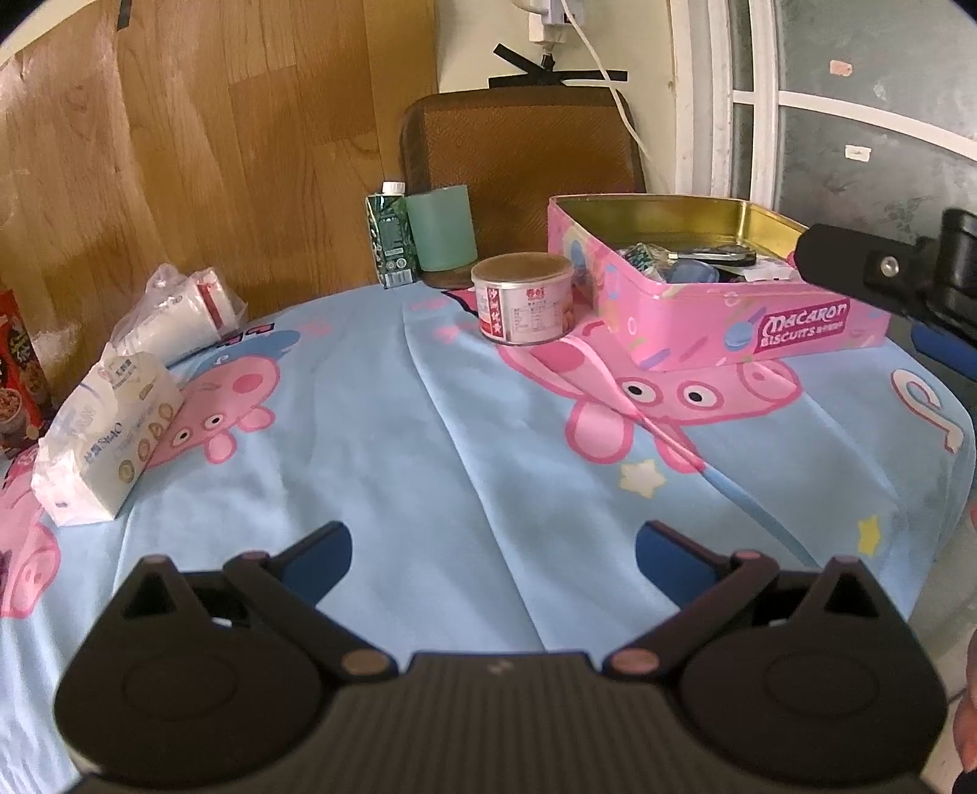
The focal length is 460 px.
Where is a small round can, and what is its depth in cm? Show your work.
Pixel: (526, 300)
Opposite edges: (476, 299), (573, 299)
Span in pixels = 573 - 476 = 97 px
Actual span ≈ 7.6 cm
Distance = focal length × actual span / span in pixels = 460 × 7.6 / 97 = 36.0 cm
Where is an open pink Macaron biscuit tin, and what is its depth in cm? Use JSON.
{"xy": [721, 330], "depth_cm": 29.5}
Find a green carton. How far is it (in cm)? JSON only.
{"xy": [391, 242], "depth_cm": 49.9}
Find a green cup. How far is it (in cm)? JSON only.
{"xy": [441, 229], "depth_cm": 50.6}
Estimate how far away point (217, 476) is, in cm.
26.0
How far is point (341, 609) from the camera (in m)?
0.19
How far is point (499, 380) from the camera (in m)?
0.31
